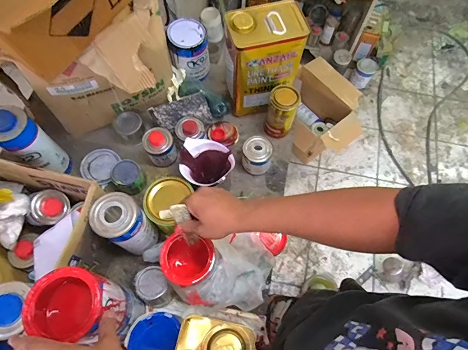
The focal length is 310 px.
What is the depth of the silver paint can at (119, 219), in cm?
61.6
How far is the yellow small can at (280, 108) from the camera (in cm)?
78.4
